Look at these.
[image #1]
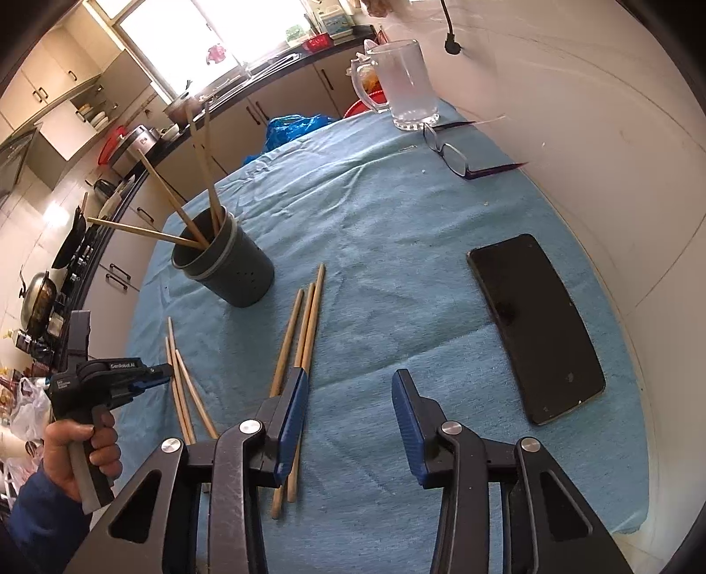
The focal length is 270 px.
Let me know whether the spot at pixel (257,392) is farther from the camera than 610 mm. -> no
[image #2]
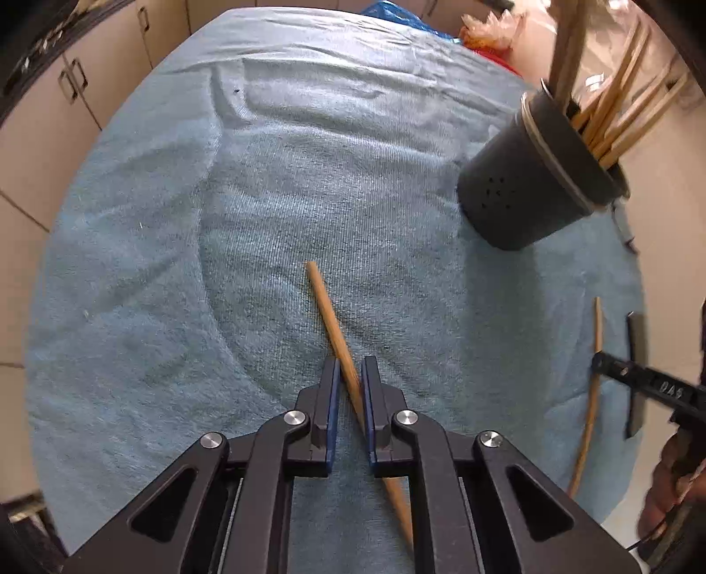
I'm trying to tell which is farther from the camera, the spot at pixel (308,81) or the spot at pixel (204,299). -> spot at pixel (308,81)
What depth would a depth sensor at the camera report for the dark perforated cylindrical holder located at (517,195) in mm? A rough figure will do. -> 124
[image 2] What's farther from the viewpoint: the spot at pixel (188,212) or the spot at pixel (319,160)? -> spot at pixel (319,160)
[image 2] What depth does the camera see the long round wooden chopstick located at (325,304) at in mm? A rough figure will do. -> 130
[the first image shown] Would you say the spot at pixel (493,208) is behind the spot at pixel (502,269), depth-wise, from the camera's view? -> yes
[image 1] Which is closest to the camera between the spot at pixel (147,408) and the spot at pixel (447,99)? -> spot at pixel (147,408)
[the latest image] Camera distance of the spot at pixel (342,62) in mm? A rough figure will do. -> 189
